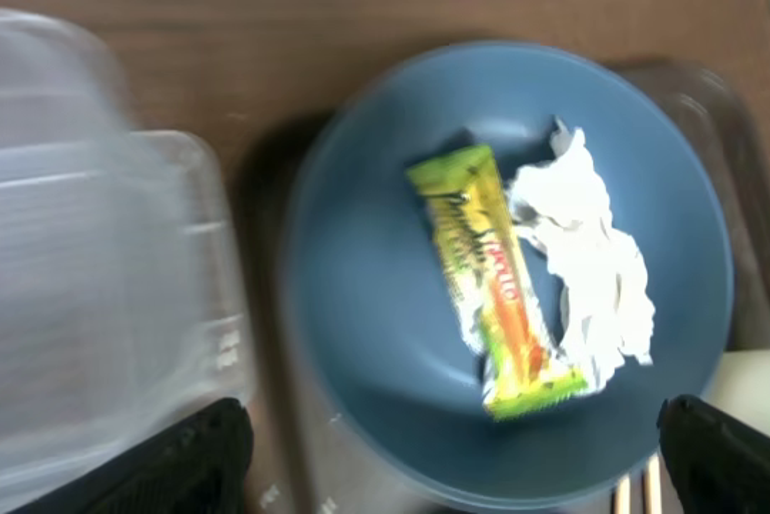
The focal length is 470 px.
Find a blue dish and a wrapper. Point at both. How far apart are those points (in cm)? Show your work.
Blue dish: pixel (362, 257), depth ≈ 22.1 cm
Wrapper: pixel (495, 286), depth ≈ 21.8 cm
Difference in the image plane ≈ 6.4 cm
Depth difference = 22.1 − 21.8 = 0.3 cm
Distance = √(difference in the image plane² + depth difference²) = √(6.4² + 0.3²) = 6.4 cm
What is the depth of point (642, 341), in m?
0.23
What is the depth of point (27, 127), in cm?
21.0
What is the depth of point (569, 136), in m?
0.23
